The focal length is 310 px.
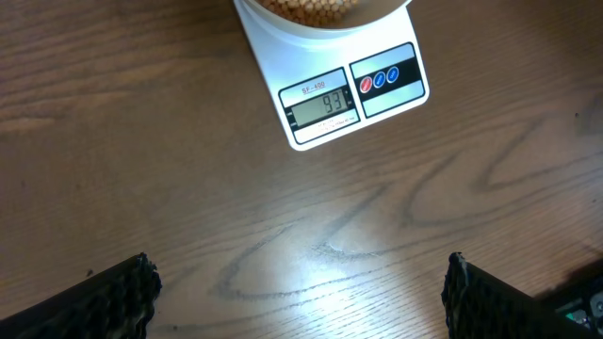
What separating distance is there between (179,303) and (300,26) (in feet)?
0.93

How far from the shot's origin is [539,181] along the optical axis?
0.34 meters

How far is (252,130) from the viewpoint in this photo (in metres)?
0.30

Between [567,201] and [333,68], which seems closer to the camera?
[333,68]

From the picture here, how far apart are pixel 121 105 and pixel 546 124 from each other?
449mm

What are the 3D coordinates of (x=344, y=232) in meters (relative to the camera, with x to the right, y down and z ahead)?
(0.042, 0.066, 0.323)

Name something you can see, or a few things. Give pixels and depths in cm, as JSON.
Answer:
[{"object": "grey display", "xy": [320, 104], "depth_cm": 29.1}, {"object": "scale", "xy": [353, 94], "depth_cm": 29.5}]

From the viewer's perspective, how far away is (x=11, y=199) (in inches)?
11.14

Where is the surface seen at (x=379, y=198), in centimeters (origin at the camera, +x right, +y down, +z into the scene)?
(7.9, 3.0, 32.5)

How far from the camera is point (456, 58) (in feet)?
1.06

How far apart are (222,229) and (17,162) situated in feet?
0.65

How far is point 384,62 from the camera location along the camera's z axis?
0.29 m

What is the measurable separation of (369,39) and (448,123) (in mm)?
125

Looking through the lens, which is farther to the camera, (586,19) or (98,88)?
(586,19)

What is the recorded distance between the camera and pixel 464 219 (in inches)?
13.32

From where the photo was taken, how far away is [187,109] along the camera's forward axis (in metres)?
0.29

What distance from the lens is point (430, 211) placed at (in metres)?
0.33

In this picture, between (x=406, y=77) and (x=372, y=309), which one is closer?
(x=406, y=77)
